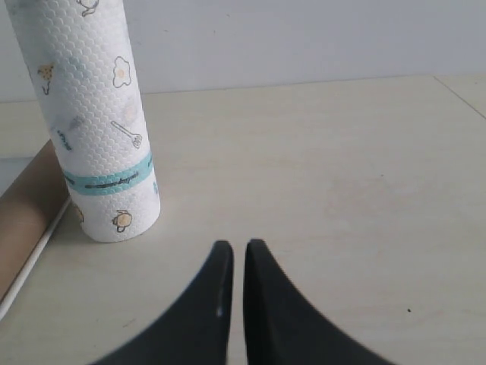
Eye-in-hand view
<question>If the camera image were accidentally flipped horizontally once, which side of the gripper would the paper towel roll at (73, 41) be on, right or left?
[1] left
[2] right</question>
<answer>[2]</answer>
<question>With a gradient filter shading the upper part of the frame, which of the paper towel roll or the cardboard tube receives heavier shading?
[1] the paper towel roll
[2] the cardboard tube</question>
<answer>[1]</answer>
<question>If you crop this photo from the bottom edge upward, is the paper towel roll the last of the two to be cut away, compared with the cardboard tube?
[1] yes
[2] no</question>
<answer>[1]</answer>
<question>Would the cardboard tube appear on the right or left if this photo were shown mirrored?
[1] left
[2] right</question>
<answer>[2]</answer>
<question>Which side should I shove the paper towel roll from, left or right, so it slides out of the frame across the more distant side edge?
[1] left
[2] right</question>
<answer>[1]</answer>
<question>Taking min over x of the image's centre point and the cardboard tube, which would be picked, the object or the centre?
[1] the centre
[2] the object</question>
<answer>[2]</answer>
